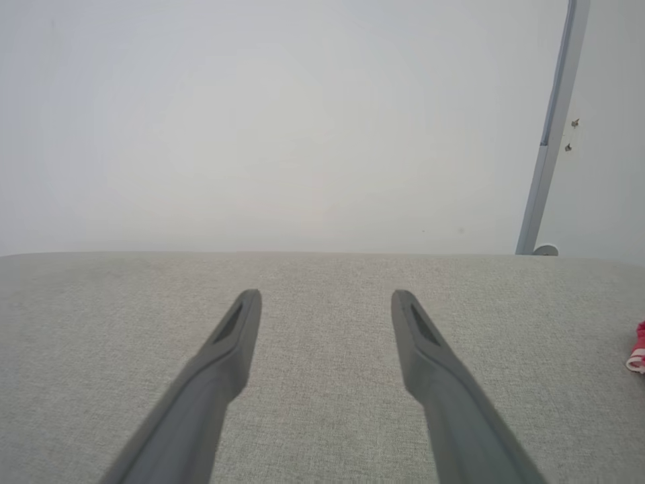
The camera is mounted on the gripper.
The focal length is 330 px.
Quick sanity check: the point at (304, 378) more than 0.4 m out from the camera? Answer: No.
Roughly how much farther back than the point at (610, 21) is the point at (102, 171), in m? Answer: 0.184 m.
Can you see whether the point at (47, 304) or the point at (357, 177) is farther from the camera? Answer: The point at (357, 177).
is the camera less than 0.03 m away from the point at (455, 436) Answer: No.
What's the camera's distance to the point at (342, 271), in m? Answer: 0.393 m.
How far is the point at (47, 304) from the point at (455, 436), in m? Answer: 0.473 m.
